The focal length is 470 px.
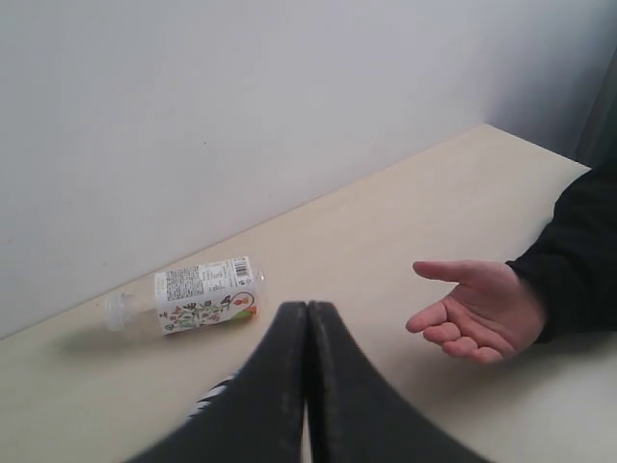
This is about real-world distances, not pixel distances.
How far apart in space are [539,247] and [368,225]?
292mm

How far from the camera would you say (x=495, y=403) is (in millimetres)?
495

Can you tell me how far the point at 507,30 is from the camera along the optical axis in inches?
33.87

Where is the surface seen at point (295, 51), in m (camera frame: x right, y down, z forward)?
(-0.014, -0.199, 0.599)

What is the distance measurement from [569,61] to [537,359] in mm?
803

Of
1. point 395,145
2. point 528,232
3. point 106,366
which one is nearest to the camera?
point 106,366

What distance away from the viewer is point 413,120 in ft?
2.717

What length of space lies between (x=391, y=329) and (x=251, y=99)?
33.2cm

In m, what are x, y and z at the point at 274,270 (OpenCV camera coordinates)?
(-0.045, 0.084, 0.654)

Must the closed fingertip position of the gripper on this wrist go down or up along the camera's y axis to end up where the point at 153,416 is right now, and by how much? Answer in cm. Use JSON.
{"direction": "down", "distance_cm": 17.8}

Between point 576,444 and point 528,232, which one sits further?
point 528,232

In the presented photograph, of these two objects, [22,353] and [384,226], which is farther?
[384,226]

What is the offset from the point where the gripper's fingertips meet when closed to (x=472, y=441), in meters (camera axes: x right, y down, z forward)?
(0.159, 0.192, 0.344)

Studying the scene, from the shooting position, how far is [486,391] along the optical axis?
0.506m

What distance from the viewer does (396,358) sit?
21.19 inches

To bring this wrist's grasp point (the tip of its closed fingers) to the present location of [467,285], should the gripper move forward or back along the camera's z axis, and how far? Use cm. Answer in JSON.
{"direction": "forward", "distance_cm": 31.4}

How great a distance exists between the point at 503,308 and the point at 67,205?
459 mm

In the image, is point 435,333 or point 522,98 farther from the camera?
point 522,98

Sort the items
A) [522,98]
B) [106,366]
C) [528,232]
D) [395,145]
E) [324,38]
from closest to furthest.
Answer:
[106,366] < [324,38] < [528,232] < [395,145] < [522,98]

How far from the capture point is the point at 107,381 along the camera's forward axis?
0.519m

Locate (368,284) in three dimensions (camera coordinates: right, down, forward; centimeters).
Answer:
(8.3, 9.9, 63.2)

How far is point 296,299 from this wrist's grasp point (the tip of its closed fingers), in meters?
0.499

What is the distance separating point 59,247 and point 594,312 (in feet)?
1.837

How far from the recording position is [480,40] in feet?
2.718

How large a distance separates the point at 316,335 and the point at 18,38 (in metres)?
0.440

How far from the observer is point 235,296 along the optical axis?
21.58 inches

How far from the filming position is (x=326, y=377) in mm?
82
